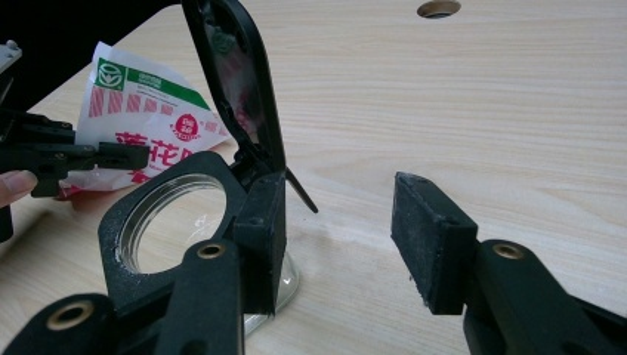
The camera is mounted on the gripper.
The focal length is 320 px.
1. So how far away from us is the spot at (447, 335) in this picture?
16.8 centimeters
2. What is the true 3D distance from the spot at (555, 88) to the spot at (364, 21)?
23.4 centimeters
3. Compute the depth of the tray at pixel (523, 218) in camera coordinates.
Not in this picture
